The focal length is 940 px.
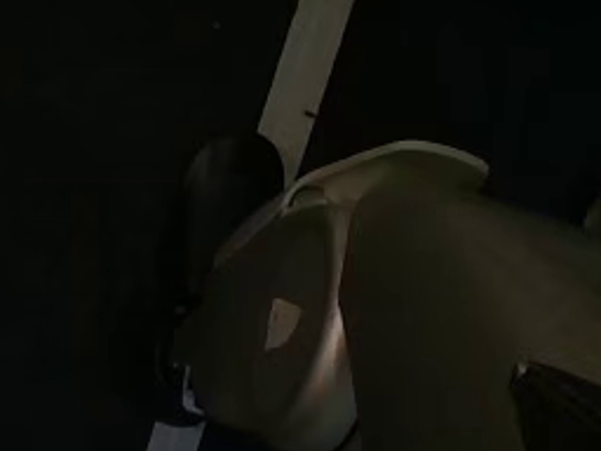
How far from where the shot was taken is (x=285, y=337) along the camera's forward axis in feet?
0.89

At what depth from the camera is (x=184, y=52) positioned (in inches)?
23.33

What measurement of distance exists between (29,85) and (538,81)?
327 millimetres

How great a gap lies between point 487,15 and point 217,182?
0.20 metres

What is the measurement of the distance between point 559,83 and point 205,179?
9.45 inches

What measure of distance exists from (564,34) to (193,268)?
28.4 centimetres

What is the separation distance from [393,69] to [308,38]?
2.29 inches

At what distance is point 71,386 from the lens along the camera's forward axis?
1.938 ft

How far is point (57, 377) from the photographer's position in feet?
1.93

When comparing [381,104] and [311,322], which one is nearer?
[311,322]

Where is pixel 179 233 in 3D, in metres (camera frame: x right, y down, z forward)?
(-0.078, 0.006, 0.598)

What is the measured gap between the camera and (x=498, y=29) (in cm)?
63.5

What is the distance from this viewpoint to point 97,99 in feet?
1.91

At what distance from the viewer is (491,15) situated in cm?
63.3

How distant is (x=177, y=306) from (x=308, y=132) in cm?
13.9

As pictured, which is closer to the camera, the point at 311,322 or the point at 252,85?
the point at 311,322

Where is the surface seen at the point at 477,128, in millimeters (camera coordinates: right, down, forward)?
(113, -62, 638)

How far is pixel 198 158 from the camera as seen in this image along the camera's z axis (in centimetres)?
59.6

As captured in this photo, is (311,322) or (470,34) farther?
(470,34)

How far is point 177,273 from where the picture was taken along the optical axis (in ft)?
1.97

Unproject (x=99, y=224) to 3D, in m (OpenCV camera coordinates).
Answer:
(-0.127, -0.001, 0.588)
